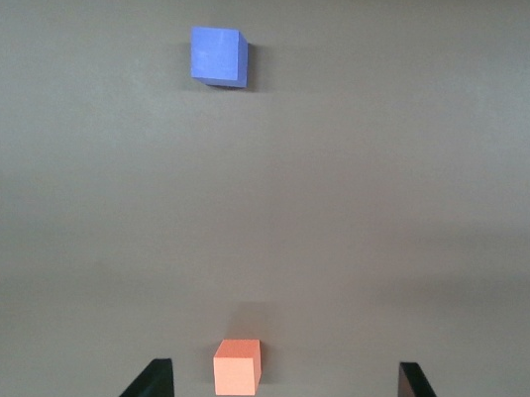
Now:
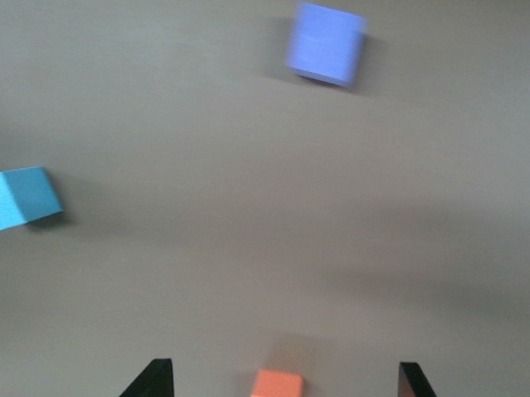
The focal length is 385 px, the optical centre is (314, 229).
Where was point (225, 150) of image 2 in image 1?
[160, 155]
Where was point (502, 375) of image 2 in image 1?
[430, 310]
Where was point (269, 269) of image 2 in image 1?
[214, 248]
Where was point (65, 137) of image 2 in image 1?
[30, 165]
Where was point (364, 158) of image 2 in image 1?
[272, 142]
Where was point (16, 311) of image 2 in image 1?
[9, 321]
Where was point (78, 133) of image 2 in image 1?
[40, 160]
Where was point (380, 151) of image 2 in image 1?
[284, 134]
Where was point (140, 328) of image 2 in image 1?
[115, 318]
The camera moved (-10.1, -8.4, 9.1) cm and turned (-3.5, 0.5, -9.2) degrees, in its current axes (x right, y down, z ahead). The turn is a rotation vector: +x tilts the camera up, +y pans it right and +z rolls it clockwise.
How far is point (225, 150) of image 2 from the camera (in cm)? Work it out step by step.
Same point in image 1: (160, 155)
Lens distortion: small
Corrected for the turn = (160, 155) rotated by (3.5, -0.5, 9.2) degrees = (170, 106)
Disparity in x = 170 - 225 = -55 px
Pixels from centre = 170 - 314 = -144 px
Depth = (focal length * move right - pixels from centre * move ahead) / disparity = (385 * (-10.1) - (-144) * 9.1) / (-55) = (-3888.5 - (-1310.4)) / (-55) = -2578.1 / (-55) = 46.9 cm
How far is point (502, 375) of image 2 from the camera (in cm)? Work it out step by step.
Same point in image 1: (430, 310)
Lens distortion: small
Corrected for the turn = (430, 310) rotated by (3.5, -0.5, 9.2) degrees = (413, 303)
Disparity in x = 413 - 502 = -89 px
Pixels from centre = 413 - 314 = 99 px
Depth = (focal length * move right - pixels from centre * move ahead) / disparity = (385 * (-10.1) - 99 * 9.1) / (-89) = (-3888.5 - 900.9) / (-89) = -4789.4 / (-89) = 53.8 cm
